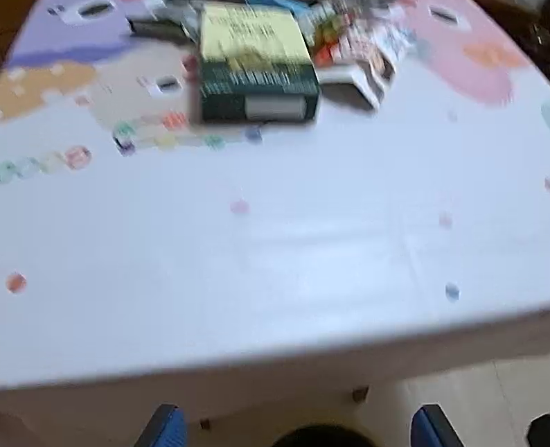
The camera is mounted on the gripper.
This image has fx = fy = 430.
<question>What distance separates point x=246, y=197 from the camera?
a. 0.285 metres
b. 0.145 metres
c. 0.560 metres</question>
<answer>a. 0.285 metres</answer>
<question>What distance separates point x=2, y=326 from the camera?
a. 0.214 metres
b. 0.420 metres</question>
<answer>a. 0.214 metres</answer>
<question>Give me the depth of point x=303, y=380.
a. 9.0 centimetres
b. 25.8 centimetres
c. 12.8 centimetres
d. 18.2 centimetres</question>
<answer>b. 25.8 centimetres</answer>
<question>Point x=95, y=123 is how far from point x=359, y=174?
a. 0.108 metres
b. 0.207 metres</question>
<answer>b. 0.207 metres</answer>
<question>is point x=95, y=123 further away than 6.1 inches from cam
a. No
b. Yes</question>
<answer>b. Yes</answer>
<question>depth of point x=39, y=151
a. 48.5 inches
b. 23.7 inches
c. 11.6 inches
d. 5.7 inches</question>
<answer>c. 11.6 inches</answer>
